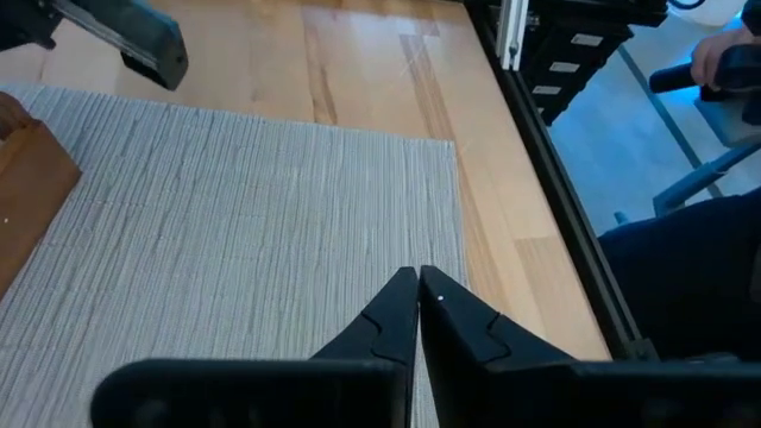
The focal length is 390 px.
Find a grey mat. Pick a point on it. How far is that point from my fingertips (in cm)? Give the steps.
Where the fingertips would meet: at (419, 285), depth: about 11.0 cm
Grey mat: at (238, 226), depth: about 24.5 cm
Ahead = object depth - fingertip depth = 24.5 - 11.0 = 13.5 cm
Right of the fingertips: about -10.3 cm
Down from the fingertips: about -1.4 cm
Distance = sqrt(ahead^2 + right^2 + down^2) = sqrt(13.5^2 + (-10.3)^2 + (-1.4)^2) = 17.0 cm
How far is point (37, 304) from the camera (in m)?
0.198
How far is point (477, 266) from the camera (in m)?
0.273
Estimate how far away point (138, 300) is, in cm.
21.0
